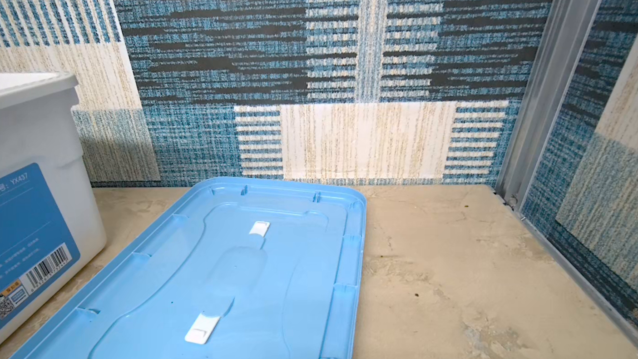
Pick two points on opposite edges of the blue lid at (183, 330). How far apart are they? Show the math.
True size: about 25.1 cm
Endpoints: (54, 315), (351, 351)
Size in pixels = sqrt((351 - 54)^2 + (351 - 315)^2) = 299 px
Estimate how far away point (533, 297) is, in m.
0.28
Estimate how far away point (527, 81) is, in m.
0.41
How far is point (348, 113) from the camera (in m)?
0.46
